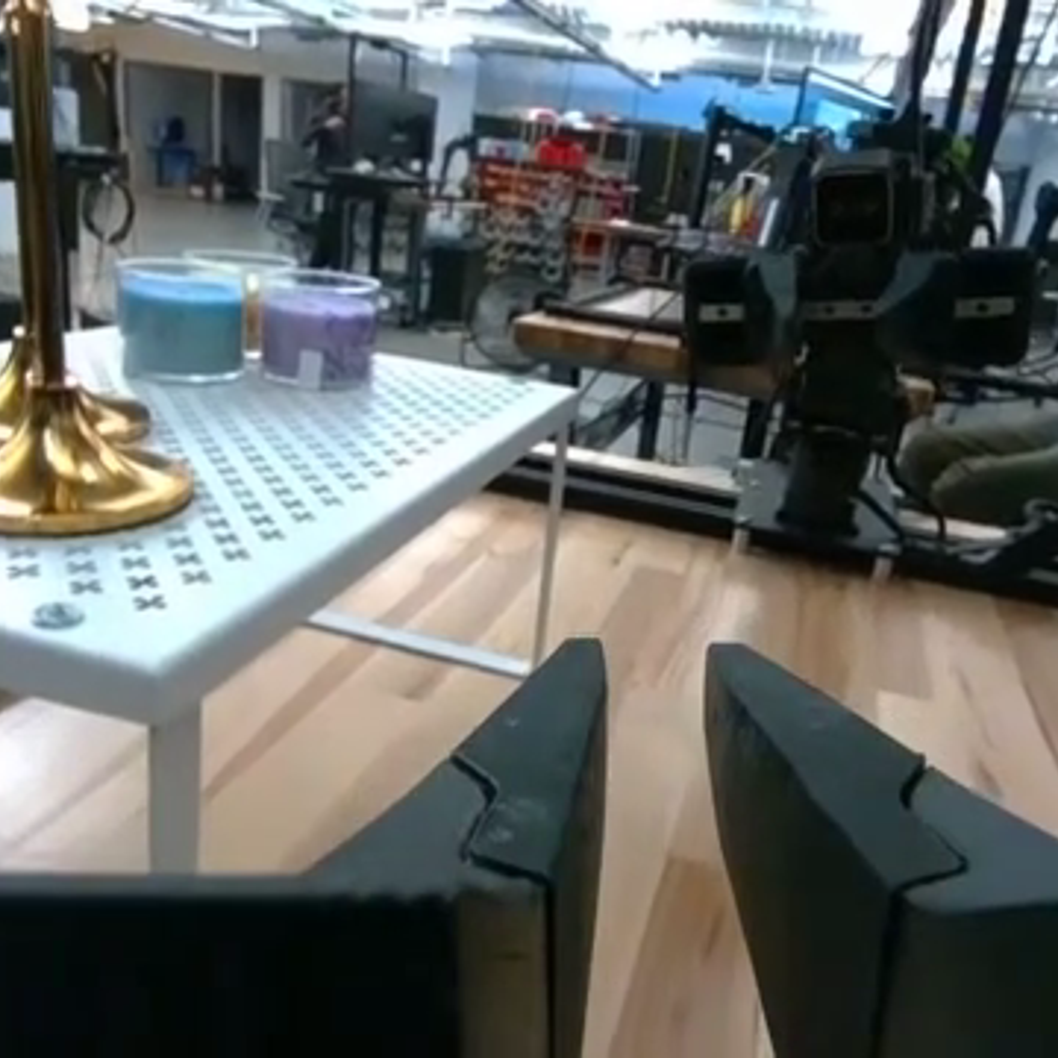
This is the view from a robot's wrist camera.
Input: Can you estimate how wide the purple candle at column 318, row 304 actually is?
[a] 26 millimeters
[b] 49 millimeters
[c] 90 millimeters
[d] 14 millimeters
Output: b
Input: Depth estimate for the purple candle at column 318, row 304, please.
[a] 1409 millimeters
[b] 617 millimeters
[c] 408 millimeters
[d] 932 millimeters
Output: c
